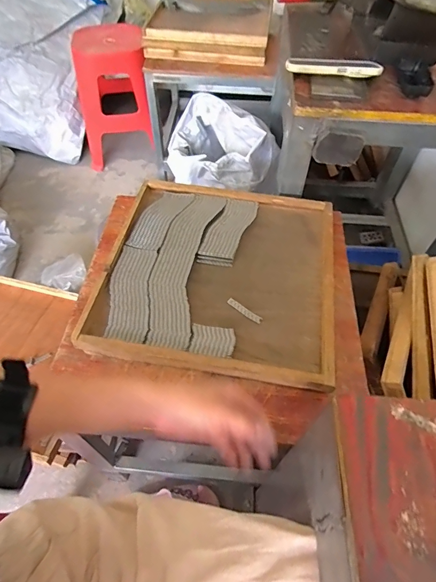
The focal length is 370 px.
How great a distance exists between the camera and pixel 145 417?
35.7 centimetres

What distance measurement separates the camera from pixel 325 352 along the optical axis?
1.864ft

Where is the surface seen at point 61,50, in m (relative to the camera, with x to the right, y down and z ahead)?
(-0.678, -1.038, 1.584)

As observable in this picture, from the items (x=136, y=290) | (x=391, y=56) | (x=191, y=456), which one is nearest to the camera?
(x=136, y=290)

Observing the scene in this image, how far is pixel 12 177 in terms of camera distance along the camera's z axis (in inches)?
64.71

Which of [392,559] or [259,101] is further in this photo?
[259,101]

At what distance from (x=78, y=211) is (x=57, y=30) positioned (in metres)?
0.77

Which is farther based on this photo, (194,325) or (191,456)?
(191,456)

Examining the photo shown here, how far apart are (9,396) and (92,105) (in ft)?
4.98

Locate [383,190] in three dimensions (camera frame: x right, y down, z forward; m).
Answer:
(0.625, -0.380, 1.381)

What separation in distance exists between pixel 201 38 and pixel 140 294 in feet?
3.20

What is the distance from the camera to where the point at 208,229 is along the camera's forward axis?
2.351 feet

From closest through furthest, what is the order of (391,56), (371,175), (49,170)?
(391,56)
(371,175)
(49,170)

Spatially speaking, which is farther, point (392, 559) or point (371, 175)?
point (371, 175)

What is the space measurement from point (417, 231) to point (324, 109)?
0.74 meters

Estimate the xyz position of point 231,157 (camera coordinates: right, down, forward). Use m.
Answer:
(0.037, -0.367, 1.006)

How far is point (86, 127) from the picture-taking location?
5.271ft

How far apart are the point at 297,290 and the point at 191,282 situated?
0.19m

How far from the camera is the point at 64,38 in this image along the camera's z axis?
1.57 m

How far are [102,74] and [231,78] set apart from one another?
556 mm

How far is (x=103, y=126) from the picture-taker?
5.252 feet

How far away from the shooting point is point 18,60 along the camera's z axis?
1.50 metres

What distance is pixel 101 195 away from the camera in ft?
5.24
